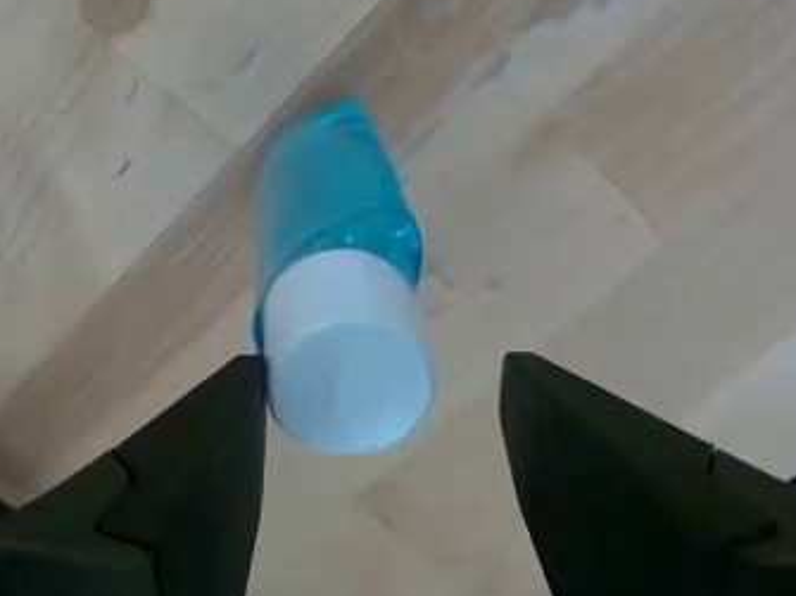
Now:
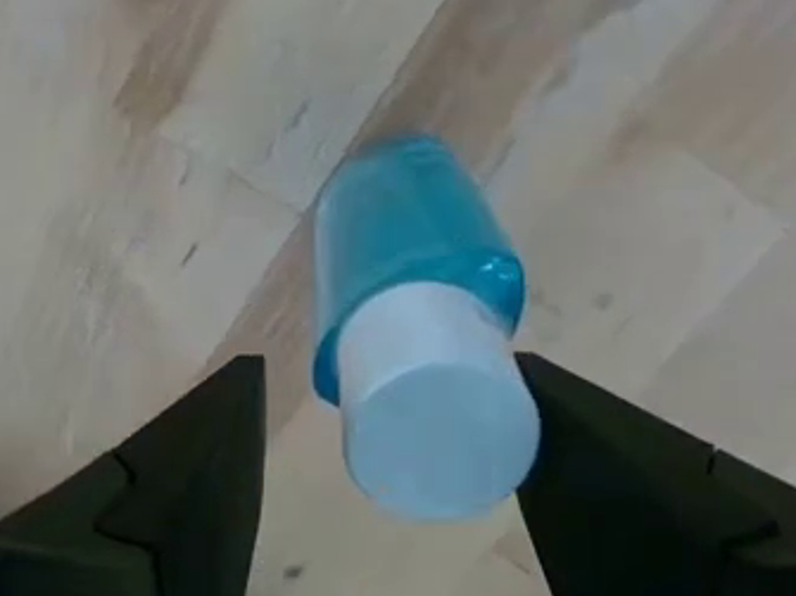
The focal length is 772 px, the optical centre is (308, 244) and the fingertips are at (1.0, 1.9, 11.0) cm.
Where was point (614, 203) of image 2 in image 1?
[519, 195]
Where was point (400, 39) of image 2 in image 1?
[355, 5]
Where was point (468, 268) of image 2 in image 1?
[385, 234]
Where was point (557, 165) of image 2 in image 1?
[474, 151]
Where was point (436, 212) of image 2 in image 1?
[366, 180]
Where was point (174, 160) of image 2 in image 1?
[124, 76]
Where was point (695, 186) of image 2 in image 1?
[592, 192]
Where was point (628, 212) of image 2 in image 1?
[530, 205]
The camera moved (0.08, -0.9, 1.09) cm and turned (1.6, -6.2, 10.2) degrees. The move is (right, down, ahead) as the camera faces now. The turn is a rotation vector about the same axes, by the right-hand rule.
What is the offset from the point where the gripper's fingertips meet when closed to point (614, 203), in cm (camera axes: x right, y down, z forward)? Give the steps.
Same point in image 1: (519, 195)
Lens distortion: small
With the camera's turn undone = (519, 195) rotated by (-1.6, 6.2, -10.2) degrees = (600, 170)
Parallax in y = 170 − 203 = -33 px
Pixels from centre = 170 − 244 = -74 px
Depth = (focal length × move down − pixels from centre × move ahead) ÷ parallax = (772 × (-0.9) − (-74) × 1.09) ÷ (-33) = (-694.8 − (-80.66)) ÷ (-33) = -614.14 ÷ (-33) = 18.6 cm
Right of the camera = (x − centre x) × depth ÷ focal length = (614 − 308) × 18.6 ÷ 772 = 7.4 cm
Down from the camera = (y − centre y) × depth ÷ focal length = (203 − 244) × 18.6 ÷ 772 = -1.0 cm
From the fingertips = (right, down, depth) − fingertips = (7.4, -1.0, 18.6) − (1.0, 1.9, 11.0) = (6.4, -2.9, 7.6) cm
Between the fingers? no
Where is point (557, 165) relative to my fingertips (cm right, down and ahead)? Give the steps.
Same point in image 1: (474, 151)
Lens distortion: small
With the camera's turn undone = (474, 151) rotated by (-1.6, 6.2, -10.2) degrees = (545, 134)
Parallax in y = 134 − 165 = -31 px
Pixels from centre = 134 − 244 = -110 px
Depth = (focal length × move down − pixels from centre × move ahead) ÷ parallax = (772 × (-0.9) − (-110) × 1.09) ÷ (-31) = (-694.8 − (-119.9)) ÷ (-31) = -574.9 ÷ (-31) = 18.5 cm
Right of the camera = (x − centre x) × depth ÷ focal length = (557 − 308) × 18.5 ÷ 772 = 6.0 cm
Down from the camera = (y − centre y) × depth ÷ focal length = (165 − 244) × 18.5 ÷ 772 = -1.9 cm
From the fingertips = (right, down, depth) − fingertips = (6.0, -1.9, 18.5) − (1.0, 1.9, 11.0) = (5.0, -3.8, 7.5) cm
Between the fingers? no
